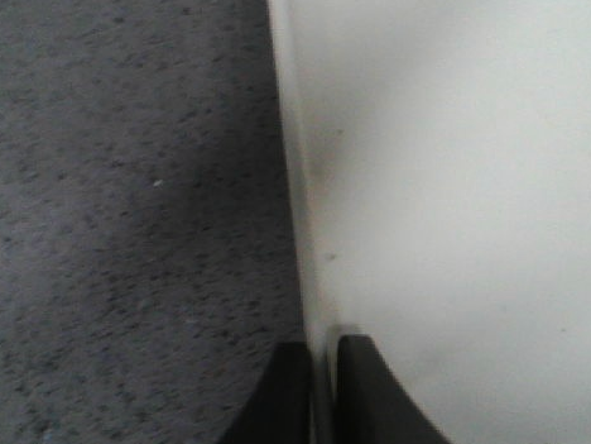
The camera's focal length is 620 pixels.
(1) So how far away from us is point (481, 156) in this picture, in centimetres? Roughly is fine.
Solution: 16 centimetres
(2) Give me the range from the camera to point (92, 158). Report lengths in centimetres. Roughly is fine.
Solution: 25 centimetres
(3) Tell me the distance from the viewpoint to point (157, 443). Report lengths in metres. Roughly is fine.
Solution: 0.23 metres
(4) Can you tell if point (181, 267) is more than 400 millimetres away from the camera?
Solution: nope
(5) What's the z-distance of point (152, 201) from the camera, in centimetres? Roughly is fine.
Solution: 25 centimetres
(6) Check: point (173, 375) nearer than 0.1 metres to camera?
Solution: nope
